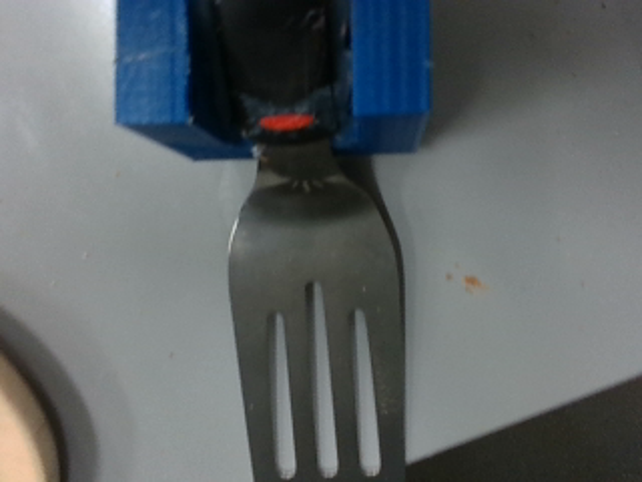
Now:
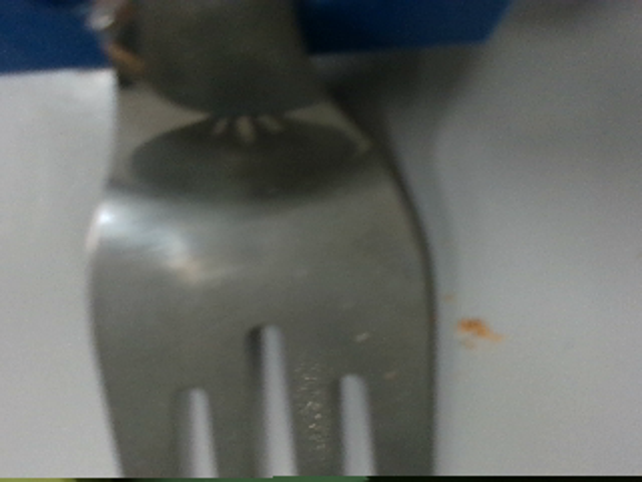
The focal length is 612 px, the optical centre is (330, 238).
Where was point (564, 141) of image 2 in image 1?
[512, 183]
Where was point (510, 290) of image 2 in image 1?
[489, 261]
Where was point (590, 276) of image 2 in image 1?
[532, 252]
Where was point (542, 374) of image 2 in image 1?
[510, 306]
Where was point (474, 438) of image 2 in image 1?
[475, 344]
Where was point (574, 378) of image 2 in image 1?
[528, 308]
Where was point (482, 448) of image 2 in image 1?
[479, 349]
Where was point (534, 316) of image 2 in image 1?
[503, 274]
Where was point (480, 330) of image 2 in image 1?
[474, 283]
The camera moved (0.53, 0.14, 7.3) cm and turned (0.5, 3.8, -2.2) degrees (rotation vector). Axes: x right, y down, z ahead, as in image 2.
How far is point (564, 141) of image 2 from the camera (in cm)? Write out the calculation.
Same point in image 1: (512, 183)
Lens distortion: small
Corrected for the turn = (512, 183) rotated by (-0.5, -3.8, 2.2) degrees = (470, 195)
Disparity in x = 470 − 564 = -94 px
Pixels from centre = 470 − 330 = 140 px
Depth = (focal length × move right − pixels from centre × move ahead) / disparity = (612 × 0.53 − 140 × 7.3) / (-94) = (324.36 − 1022) / (-94) = -697.64 / (-94) = 7.4 cm
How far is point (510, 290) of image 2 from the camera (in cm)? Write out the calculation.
Same point in image 1: (489, 261)
Lens distortion: small
Corrected for the turn = (489, 261) rotated by (-0.5, -3.8, 2.2) degrees = (445, 271)
Disparity in x = 445 − 510 = -65 px
Pixels from centre = 445 − 330 = 115 px
Depth = (focal length × move right − pixels from centre × move ahead) / disparity = (612 × 0.53 − 115 × 7.3) / (-65) = (324.36 − 839.5) / (-65) = -515.14 / (-65) = 7.9 cm
